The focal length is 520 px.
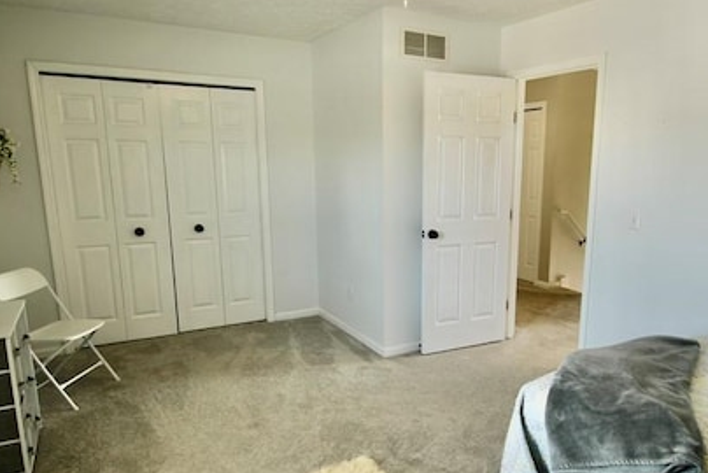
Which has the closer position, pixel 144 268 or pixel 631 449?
pixel 631 449

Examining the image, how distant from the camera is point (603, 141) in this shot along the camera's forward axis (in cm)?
316

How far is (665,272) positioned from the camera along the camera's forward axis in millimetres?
2828

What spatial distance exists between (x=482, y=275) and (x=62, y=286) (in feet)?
10.2

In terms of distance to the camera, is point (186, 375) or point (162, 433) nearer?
point (162, 433)

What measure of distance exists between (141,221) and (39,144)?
32.3 inches

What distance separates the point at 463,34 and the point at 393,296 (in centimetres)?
200

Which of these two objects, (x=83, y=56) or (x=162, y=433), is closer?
(x=162, y=433)

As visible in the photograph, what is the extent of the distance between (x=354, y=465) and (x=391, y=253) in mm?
1705

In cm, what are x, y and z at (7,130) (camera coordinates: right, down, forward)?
(-230, -70, 388)

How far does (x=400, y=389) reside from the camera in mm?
3240

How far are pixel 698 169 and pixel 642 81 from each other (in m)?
0.63

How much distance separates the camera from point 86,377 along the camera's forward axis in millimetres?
3645

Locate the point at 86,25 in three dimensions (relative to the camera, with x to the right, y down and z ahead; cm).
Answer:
(-184, -147, 399)

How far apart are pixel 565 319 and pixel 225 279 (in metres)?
3.06

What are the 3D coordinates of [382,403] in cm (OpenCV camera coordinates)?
(18, 100, 306)

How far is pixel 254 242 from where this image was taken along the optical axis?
471cm

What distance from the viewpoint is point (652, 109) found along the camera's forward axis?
284cm

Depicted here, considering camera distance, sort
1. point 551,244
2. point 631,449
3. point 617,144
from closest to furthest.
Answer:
point 631,449 < point 617,144 < point 551,244

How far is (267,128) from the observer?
4.61 metres

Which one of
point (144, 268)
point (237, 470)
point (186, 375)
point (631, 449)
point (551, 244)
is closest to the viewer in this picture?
point (631, 449)

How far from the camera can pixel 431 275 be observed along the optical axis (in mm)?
3736

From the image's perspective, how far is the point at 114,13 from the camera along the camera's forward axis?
3910 millimetres
